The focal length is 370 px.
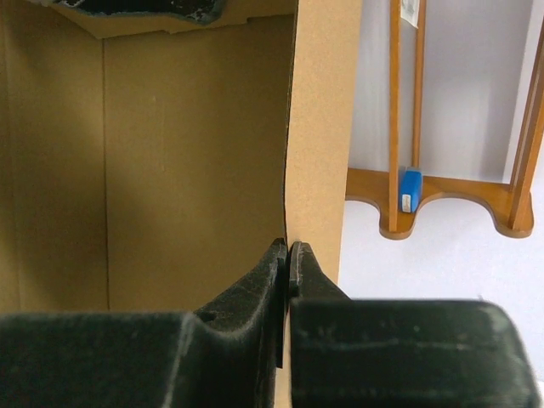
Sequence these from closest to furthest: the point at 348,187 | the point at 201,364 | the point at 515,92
the point at 201,364 → the point at 515,92 → the point at 348,187

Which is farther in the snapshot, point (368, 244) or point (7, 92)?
point (368, 244)

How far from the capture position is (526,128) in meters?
0.39

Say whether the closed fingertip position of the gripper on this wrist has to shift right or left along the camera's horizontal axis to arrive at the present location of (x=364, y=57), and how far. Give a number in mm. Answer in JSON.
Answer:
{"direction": "right", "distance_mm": 114}

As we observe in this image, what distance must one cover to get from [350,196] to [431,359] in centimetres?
50.6

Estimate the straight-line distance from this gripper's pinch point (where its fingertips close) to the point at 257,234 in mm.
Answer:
77

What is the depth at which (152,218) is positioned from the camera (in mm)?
258

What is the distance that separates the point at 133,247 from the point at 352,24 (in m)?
0.20

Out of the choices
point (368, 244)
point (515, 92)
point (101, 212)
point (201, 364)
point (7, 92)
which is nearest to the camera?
point (201, 364)

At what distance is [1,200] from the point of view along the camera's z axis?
22.0cm

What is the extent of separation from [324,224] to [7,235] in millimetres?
184

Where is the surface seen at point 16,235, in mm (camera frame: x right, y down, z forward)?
(-149, 19, 229)

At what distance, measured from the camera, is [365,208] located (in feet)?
2.04

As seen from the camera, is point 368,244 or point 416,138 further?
point 368,244

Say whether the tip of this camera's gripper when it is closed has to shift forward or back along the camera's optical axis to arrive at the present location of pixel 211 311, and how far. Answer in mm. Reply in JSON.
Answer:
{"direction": "back", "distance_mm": 71}

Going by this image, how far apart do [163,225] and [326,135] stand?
13.6cm

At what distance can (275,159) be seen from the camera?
0.697 feet

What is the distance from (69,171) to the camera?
25.1cm

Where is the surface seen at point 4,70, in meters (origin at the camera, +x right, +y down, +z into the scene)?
(-0.145, -0.073, 0.213)

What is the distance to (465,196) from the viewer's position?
486mm

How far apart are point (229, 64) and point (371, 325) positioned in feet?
0.69

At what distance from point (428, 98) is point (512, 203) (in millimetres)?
175

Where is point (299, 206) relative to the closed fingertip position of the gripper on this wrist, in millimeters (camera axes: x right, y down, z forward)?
(3, -17, 2)

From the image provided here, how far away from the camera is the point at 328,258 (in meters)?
0.19

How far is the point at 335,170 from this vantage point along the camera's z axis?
0.18 meters

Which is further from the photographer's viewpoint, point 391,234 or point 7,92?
point 391,234

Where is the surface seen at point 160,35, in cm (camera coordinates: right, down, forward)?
(-7.0, -10.6, 23.7)
